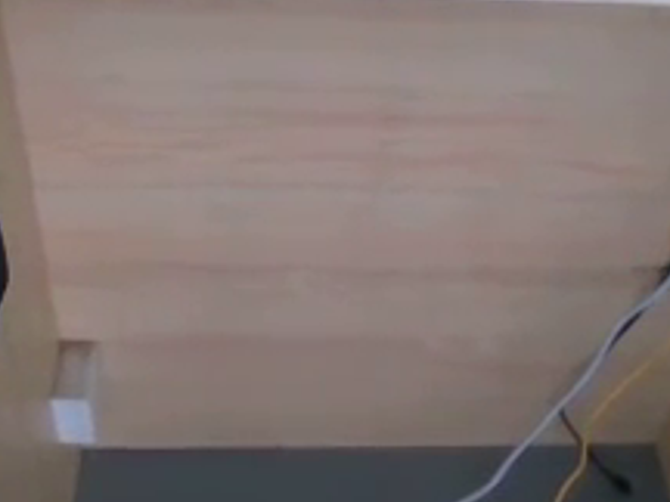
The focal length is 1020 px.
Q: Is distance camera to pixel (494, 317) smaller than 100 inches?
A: yes
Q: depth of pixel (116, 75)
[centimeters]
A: about 90.2 centimeters
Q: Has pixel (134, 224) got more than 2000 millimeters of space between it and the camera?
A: no
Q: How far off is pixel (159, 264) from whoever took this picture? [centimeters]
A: about 106.5 centimeters
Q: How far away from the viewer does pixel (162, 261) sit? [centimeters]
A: about 106.2 centimeters
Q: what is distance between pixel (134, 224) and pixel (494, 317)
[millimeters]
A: about 407 millimeters
